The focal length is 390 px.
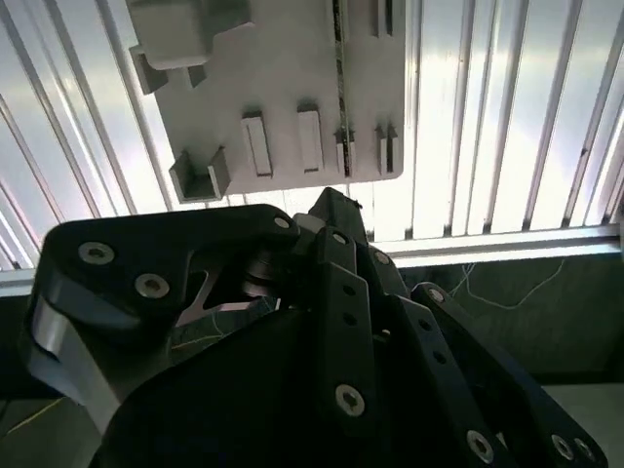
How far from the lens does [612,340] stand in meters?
1.648

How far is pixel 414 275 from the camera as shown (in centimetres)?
145.1

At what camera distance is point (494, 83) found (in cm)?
31.9

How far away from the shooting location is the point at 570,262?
4.660 feet

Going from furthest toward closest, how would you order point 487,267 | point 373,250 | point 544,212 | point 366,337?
point 487,267 > point 544,212 > point 373,250 > point 366,337

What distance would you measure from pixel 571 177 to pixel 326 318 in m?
0.380

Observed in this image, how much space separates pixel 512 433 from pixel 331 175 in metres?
0.287

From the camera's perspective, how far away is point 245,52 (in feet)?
0.989

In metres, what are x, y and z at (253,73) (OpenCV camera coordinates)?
(-0.046, -0.127, 0.310)

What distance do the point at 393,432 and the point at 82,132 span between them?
376 millimetres

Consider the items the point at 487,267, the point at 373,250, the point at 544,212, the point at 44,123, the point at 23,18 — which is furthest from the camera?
the point at 487,267

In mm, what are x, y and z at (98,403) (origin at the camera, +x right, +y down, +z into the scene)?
(-38, 31, 69)

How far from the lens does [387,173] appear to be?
33.2 cm

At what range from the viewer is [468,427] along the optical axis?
69 millimetres

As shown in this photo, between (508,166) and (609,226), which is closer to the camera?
(508,166)

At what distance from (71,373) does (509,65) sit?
13.98 inches

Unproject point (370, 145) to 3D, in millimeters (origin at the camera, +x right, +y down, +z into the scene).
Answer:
(53, -75, 342)

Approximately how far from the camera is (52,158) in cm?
36.0

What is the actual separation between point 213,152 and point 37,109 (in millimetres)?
157

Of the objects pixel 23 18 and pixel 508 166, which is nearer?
pixel 23 18

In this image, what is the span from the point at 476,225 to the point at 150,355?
37.8cm

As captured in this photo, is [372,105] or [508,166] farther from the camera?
[508,166]

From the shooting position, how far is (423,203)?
0.382m
